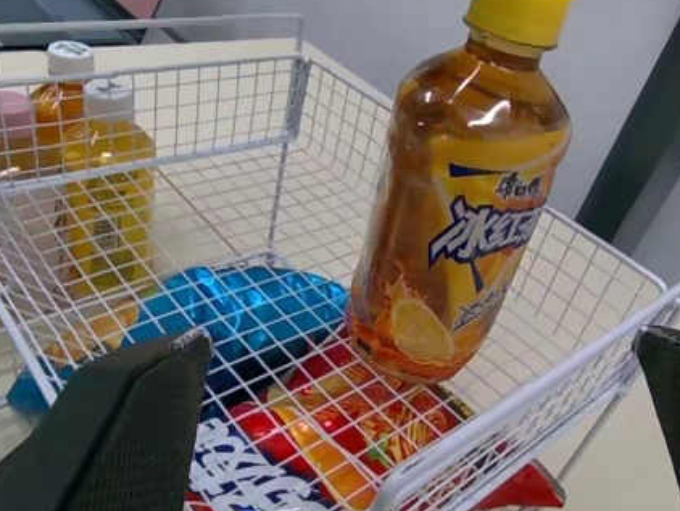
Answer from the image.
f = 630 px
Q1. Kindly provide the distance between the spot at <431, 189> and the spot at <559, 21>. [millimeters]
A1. The distance is about 65 mm.

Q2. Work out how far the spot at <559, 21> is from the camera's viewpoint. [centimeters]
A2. Its depth is about 19.3 cm.

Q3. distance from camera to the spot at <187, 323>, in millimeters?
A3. Maybe 327 mm.

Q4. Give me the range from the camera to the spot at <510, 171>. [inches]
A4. It's roughly 7.7 in from the lens.

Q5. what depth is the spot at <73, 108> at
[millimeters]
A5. 403 mm.

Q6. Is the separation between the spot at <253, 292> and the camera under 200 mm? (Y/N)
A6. N

